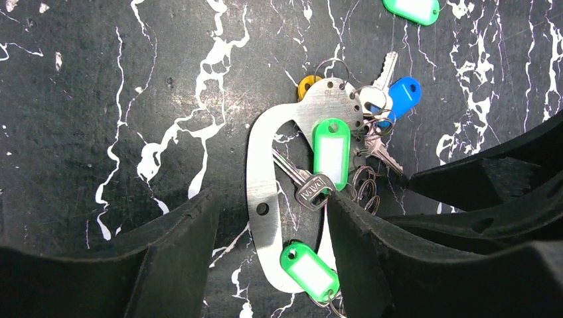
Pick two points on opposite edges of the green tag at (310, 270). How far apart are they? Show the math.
Physical span ~ 2.1 cm
Edges: (298, 283), (321, 260)
Apparent span = sqrt((321 - 298)**2 + (283 - 260)**2) = 33 px
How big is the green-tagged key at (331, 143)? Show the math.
Physical span ~ 3.9 cm
Edges: (331, 118), (331, 179)
Apparent span = 179 - 118 = 61 px
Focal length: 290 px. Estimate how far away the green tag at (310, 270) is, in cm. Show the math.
Distance from the camera = focal length * physical span / apparent span = 290 * 2.1 / 33 = 18.5 cm
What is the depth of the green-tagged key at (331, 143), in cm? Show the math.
Distance from the camera = focal length * physical span / apparent span = 290 * 3.9 / 61 = 18.5 cm
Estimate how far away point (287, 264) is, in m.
0.182
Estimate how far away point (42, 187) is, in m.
0.138
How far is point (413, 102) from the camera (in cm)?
20.7
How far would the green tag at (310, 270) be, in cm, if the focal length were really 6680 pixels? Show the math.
Distance from the camera = focal length * physical span / apparent span = 6680 * 2.1 / 33 = 425.1 cm
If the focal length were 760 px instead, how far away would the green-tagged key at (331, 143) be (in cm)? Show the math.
Distance from the camera = focal length * physical span / apparent span = 760 * 3.9 / 61 = 48.6 cm
